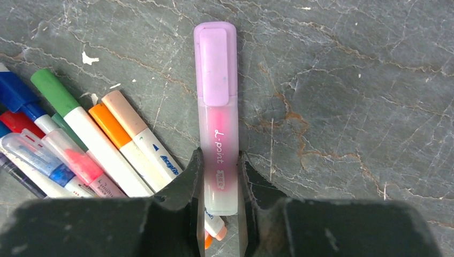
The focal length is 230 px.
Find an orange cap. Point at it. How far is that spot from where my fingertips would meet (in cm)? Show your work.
Where the fingertips would meet: at (223, 155), depth: about 15.0 cm
Orange cap: at (106, 120), depth: about 14.1 cm
Forward = object depth - fingertip depth = 14.1 - 15.0 = -0.9 cm
Right of the fingertips: about -7.1 cm
Down from the fingertips: about -2.2 cm
Distance = sqrt(forward^2 + right^2 + down^2) = sqrt((-0.9)^2 + (-7.1)^2 + (-2.2)^2) = 7.5 cm
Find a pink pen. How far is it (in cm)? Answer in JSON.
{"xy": [214, 34], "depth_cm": 12.2}
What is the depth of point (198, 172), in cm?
10.5
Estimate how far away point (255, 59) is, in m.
0.14
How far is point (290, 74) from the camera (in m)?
0.14
